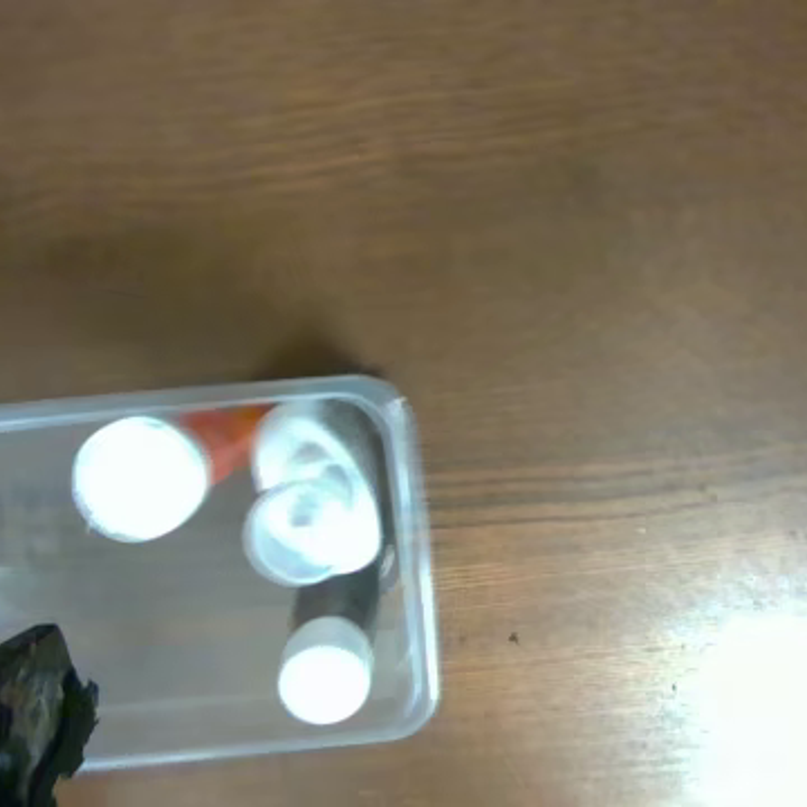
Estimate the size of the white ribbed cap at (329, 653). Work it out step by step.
Actual size: about 3.5 cm
Opposite edges: (316, 722), (337, 616)
Size in pixels = sqrt((337 - 316)^2 + (722 - 616)^2) = 108 px
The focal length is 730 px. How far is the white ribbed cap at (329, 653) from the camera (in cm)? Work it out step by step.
Depth = focal length * actual size / size in pixels = 730 * 3.5 / 108 = 23.7 cm
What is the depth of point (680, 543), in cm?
35.4
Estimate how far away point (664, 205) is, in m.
0.33
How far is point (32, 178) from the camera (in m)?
0.33
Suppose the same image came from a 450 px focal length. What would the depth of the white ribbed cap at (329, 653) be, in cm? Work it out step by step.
Depth = focal length * actual size / size in pixels = 450 * 3.5 / 108 = 14.6 cm
